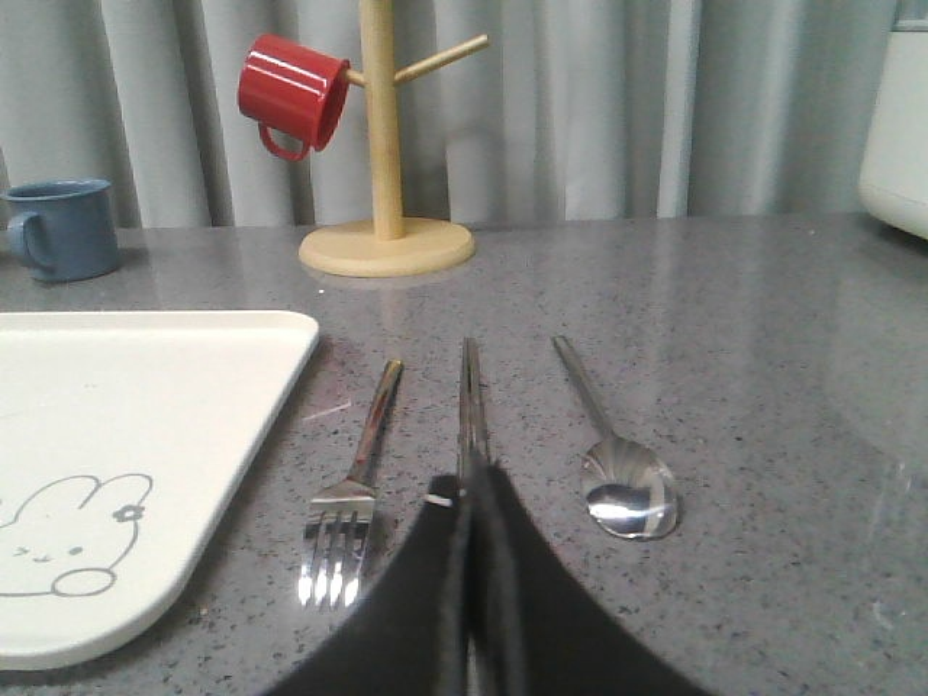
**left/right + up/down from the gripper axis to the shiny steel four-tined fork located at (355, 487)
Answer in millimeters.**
43 millimeters to the left, then 79 millimeters down

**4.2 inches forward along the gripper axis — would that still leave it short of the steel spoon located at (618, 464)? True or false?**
true

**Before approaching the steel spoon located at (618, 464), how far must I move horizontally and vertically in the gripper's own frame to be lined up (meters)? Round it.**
0.06 meters to the right, then 0.08 meters down

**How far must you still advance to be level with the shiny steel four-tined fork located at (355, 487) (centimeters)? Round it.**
about 13 centimeters

